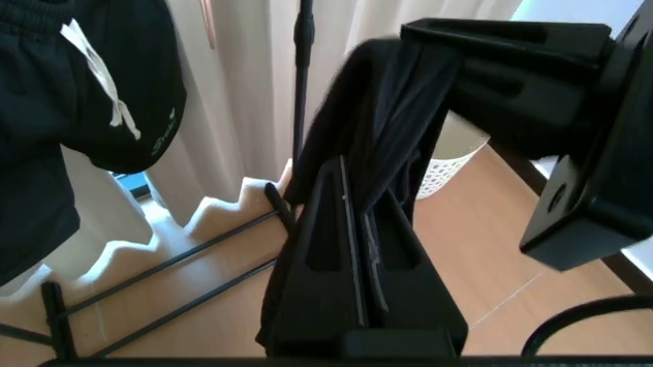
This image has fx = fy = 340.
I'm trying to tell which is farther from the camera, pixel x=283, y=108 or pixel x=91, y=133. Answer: pixel x=283, y=108
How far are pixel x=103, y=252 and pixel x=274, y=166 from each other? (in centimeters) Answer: 64.0 cm
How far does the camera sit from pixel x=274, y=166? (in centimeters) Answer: 122.4 cm
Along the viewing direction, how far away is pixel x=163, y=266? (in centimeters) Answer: 111.1 cm
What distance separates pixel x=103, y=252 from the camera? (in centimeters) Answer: 111.9 cm
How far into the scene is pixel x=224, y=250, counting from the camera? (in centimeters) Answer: 117.2 cm
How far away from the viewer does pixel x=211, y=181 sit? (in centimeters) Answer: 111.2 cm
